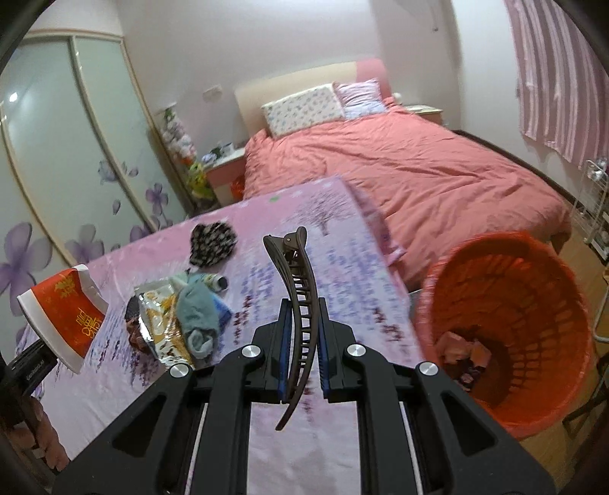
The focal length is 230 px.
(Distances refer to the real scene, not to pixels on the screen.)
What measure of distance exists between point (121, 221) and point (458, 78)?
12.158ft

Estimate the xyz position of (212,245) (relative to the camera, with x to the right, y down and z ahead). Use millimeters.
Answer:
(-138, -3, 333)

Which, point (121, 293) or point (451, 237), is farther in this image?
point (451, 237)

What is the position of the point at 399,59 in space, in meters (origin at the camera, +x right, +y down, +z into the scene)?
(1.006, -1.985, 1.722)

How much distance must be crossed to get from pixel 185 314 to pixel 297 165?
116.9cm

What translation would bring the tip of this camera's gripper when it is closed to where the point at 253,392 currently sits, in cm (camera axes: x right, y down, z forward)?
(-1.7, 1.0, -6.6)

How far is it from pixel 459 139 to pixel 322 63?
4.805 feet

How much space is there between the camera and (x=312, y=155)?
1.360m

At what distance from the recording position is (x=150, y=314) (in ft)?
0.730

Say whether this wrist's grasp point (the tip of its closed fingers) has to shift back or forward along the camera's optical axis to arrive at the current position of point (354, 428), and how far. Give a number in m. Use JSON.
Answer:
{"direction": "forward", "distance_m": 0.022}

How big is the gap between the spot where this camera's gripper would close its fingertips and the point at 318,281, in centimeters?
15.6

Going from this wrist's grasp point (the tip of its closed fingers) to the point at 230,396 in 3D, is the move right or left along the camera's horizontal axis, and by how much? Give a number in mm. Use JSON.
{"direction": "left", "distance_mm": 22}

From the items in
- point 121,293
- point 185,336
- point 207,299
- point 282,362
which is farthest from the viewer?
point 121,293

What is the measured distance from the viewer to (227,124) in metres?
1.964

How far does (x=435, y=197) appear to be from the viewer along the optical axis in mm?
750

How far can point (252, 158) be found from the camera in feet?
5.133

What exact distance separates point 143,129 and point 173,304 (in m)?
2.223

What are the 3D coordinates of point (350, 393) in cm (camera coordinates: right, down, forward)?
(1.5, 4.7, 6.4)

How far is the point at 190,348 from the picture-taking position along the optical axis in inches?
8.06

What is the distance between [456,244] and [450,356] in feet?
1.141

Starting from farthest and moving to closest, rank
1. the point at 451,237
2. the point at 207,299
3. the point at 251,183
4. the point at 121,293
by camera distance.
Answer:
the point at 251,183, the point at 451,237, the point at 121,293, the point at 207,299

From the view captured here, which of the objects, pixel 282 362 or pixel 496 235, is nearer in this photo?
pixel 282 362

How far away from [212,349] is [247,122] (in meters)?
2.143

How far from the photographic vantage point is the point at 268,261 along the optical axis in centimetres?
33.5

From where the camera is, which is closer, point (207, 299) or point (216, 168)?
point (207, 299)

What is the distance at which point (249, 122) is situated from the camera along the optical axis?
6.270ft

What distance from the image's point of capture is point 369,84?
1.783 metres
